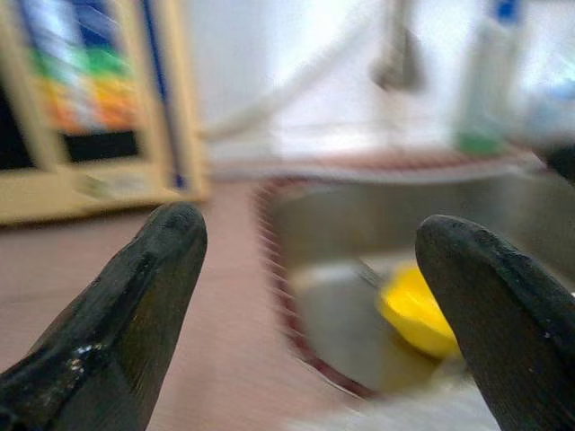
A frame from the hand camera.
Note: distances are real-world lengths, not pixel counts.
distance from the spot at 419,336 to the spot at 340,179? 0.205 m.
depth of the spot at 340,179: 0.458 m.
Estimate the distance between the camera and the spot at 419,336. 0.363 m.
